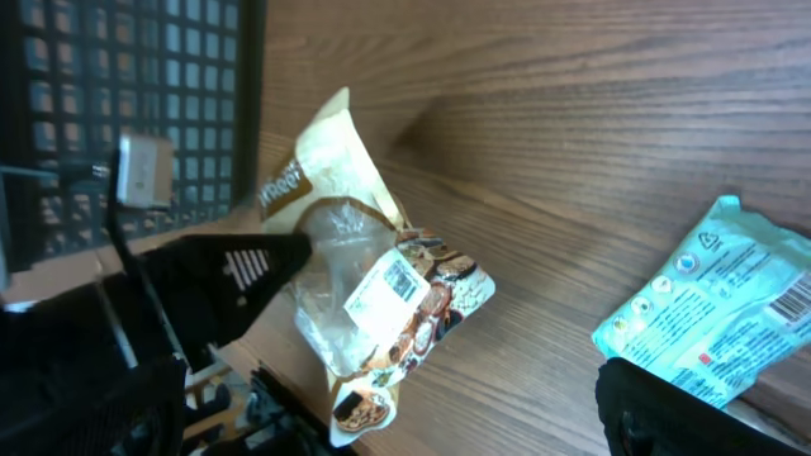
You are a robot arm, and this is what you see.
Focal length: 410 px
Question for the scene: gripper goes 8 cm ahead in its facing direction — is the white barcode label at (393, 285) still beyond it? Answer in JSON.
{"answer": true}
